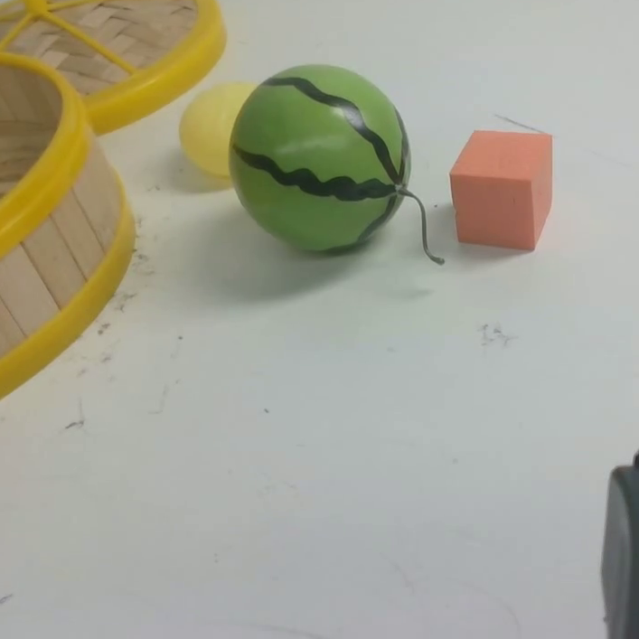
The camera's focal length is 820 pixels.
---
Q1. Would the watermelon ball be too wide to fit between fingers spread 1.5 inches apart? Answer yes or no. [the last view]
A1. Yes.

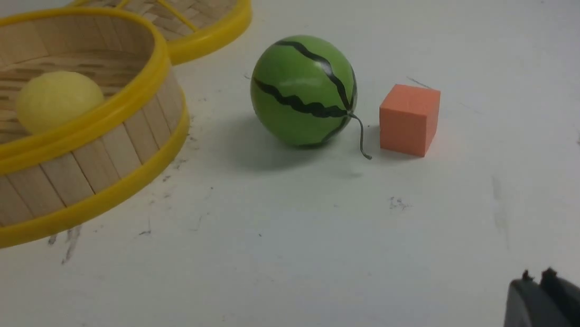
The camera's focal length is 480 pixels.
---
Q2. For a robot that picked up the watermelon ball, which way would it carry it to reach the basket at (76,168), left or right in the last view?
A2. Left.

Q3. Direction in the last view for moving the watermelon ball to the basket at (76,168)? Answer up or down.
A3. Down.

